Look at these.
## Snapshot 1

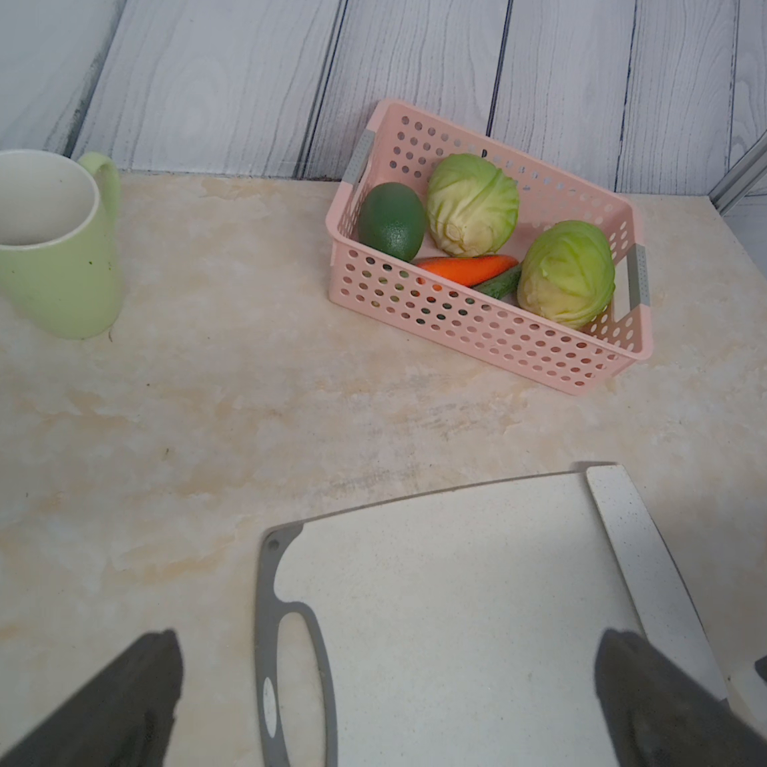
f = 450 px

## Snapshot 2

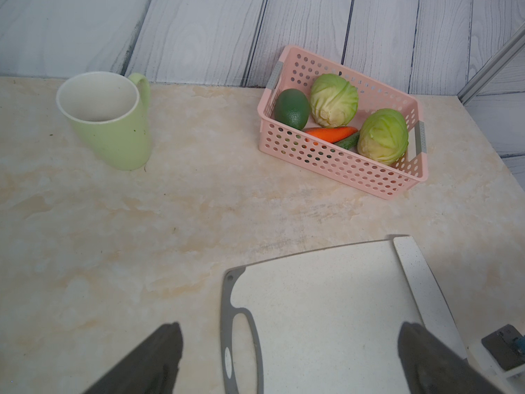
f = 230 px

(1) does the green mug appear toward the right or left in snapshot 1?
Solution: Left.
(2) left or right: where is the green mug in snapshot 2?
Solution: Left.
